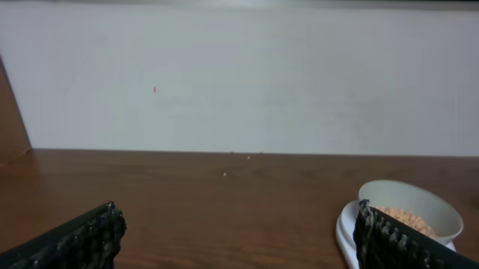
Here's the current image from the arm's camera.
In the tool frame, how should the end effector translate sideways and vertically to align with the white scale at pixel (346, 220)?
6.1 inches right; 7.8 inches down
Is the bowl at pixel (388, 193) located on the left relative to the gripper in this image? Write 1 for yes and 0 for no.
0
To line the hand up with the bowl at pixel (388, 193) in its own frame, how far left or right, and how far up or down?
9.0 inches right; 6.9 inches down
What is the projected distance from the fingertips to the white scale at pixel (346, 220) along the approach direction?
About 7.7 inches
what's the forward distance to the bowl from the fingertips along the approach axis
About 8.9 inches
